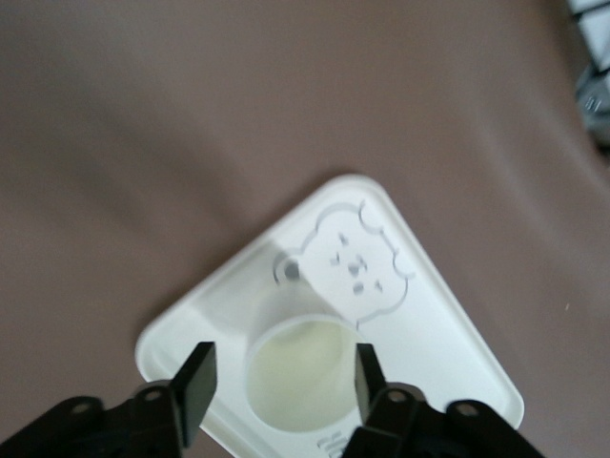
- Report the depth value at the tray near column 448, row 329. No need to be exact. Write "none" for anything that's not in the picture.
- 316 millimeters
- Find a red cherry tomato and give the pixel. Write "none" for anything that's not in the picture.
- none
